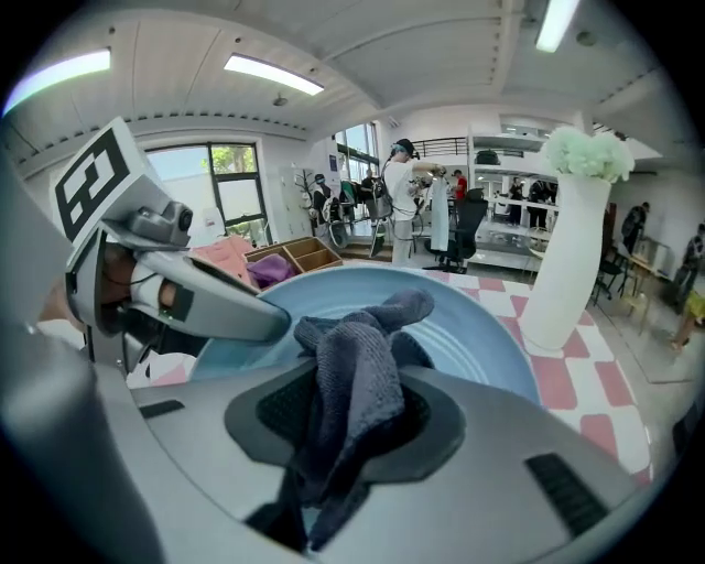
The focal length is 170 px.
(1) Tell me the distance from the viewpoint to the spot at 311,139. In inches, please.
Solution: 126.2
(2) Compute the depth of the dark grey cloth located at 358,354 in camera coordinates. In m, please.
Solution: 0.082
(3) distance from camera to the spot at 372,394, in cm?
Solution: 6.9
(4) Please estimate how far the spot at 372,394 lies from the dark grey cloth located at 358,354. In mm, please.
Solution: 21
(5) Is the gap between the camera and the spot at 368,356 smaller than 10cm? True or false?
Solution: True.
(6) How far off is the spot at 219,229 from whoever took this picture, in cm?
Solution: 210.0
